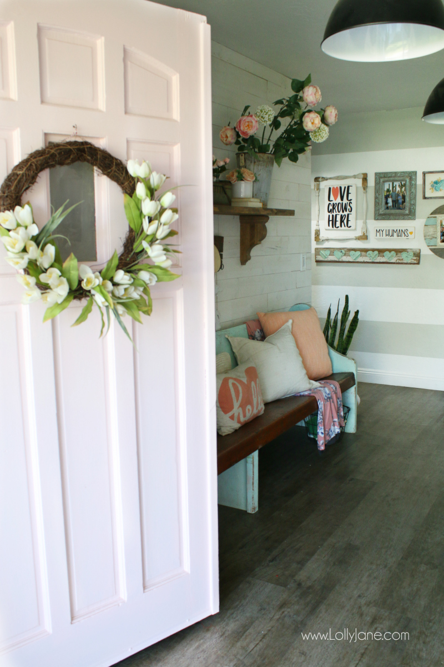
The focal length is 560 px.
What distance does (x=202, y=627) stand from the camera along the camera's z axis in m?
2.15

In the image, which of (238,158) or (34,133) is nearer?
(34,133)

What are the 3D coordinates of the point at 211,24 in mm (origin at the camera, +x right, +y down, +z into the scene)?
(-57, -1720, 3119)

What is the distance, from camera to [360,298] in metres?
5.66

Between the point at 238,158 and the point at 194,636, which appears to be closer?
the point at 194,636

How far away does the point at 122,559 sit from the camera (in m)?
1.89

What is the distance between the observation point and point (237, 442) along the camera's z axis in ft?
9.11

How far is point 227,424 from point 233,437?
86 millimetres

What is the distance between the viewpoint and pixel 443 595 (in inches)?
91.4

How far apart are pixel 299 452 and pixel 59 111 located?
9.68ft

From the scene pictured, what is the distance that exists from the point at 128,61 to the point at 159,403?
3.61 feet

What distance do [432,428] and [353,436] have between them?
2.18ft

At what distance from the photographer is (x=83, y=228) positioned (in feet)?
5.60

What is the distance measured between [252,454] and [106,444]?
1.26m

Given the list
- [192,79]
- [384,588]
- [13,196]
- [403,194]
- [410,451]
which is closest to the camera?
[13,196]

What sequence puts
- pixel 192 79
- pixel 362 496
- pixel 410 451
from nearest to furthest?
pixel 192 79, pixel 362 496, pixel 410 451

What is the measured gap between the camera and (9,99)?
4.97ft

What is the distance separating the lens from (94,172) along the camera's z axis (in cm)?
169

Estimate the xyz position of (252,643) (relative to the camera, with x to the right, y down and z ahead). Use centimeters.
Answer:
(11, 114, 205)

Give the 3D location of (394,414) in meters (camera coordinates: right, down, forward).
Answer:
(1.45, 0.68, 4.70)

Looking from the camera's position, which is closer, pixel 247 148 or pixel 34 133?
pixel 34 133

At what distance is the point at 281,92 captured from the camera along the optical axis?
4145 millimetres

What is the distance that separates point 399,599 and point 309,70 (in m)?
3.42
